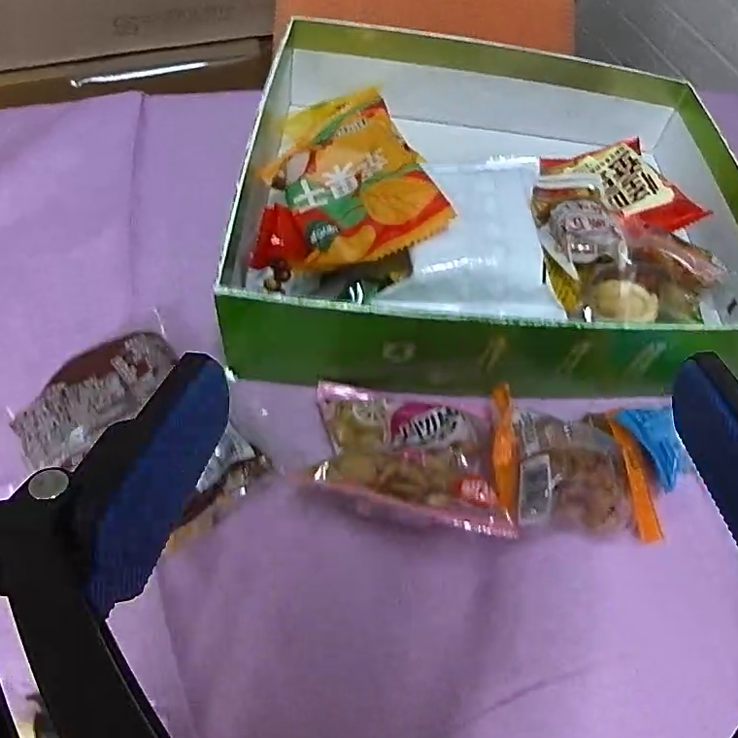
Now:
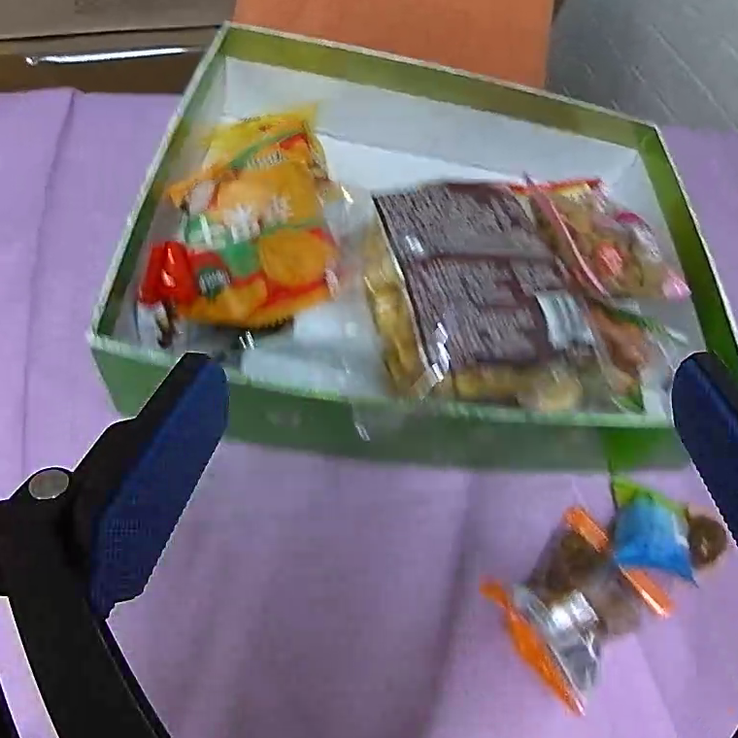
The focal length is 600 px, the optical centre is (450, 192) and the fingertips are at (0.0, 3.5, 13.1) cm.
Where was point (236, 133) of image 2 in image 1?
[310, 116]
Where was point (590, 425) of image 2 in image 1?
[671, 339]
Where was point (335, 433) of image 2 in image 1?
[445, 360]
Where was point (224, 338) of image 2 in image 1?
[331, 288]
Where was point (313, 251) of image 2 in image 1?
[416, 190]
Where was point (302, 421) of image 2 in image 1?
[415, 352]
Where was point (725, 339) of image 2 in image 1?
out of view
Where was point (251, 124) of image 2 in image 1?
[324, 107]
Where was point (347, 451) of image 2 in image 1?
[453, 374]
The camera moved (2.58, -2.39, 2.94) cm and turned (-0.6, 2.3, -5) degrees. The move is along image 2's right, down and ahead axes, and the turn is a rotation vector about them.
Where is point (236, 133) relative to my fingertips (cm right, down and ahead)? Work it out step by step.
Same point in image 1: (310, 116)
Lens distortion: too large to triangulate
Depth ~ 30.0 cm
Right of the camera ~ -11.3 cm
Down from the camera ~ -3.1 cm
From the fingertips = (right, down, depth) - fingertips = (-11.3, -3.1, 30.0) - (0.0, 3.5, 13.1) = (-11.3, -6.6, 16.9) cm
Is that point where the fingertips would close? no
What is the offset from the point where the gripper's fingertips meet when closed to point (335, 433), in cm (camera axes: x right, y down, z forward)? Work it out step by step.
Same point in image 1: (445, 360)
Lens distortion: too large to triangulate
Depth ~ 21.2 cm
Right of the camera ~ -4.4 cm
Down from the camera ~ 9.2 cm
From the fingertips = (right, down, depth) - fingertips = (-4.4, 9.2, 21.2) - (0.0, 3.5, 13.1) = (-4.4, 5.7, 8.1) cm
Is that point where the fingertips would close? no
